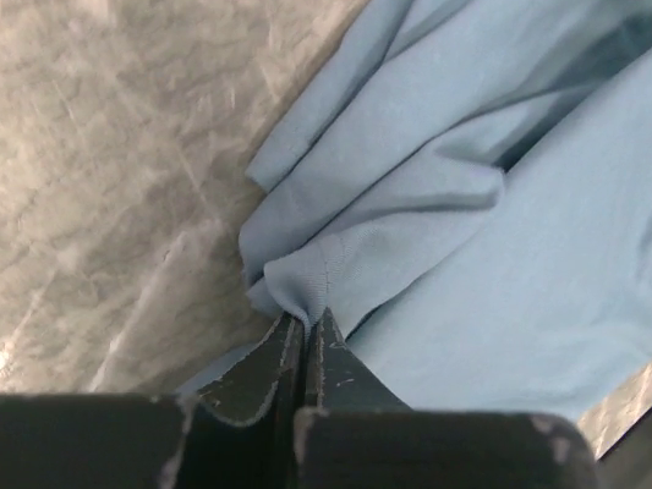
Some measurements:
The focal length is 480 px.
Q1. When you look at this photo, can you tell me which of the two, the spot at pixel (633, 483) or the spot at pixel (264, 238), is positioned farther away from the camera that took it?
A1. the spot at pixel (633, 483)

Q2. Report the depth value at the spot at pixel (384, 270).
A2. about 16.1 cm

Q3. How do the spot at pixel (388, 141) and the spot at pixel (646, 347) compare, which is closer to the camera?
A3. the spot at pixel (388, 141)

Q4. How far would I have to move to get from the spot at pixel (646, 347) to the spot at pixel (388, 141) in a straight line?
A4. about 22.5 cm

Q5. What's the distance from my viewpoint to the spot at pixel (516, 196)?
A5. about 18.4 cm

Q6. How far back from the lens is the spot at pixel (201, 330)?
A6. about 17.7 cm

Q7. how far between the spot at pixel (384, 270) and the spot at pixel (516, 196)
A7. about 6.5 cm

